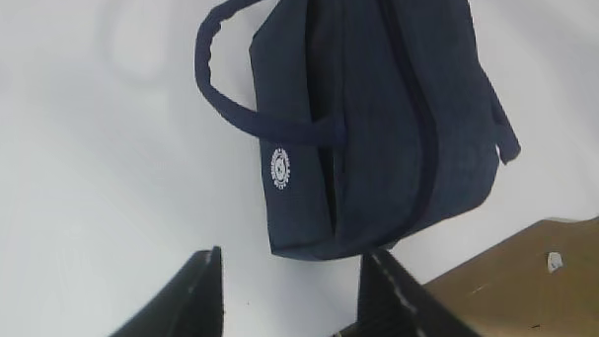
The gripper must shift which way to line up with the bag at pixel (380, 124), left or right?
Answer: Right.
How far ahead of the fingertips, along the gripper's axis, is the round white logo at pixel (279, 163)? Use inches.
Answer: 10.4 inches.
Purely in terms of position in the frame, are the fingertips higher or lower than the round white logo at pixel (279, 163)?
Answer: Lower.
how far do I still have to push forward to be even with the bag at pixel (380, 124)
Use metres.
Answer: 0.179 metres.
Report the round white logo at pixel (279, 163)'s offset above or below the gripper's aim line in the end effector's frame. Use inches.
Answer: 2.9 inches down.
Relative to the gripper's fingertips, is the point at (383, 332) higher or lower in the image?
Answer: Lower.
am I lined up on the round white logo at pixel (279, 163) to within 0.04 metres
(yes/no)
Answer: No.
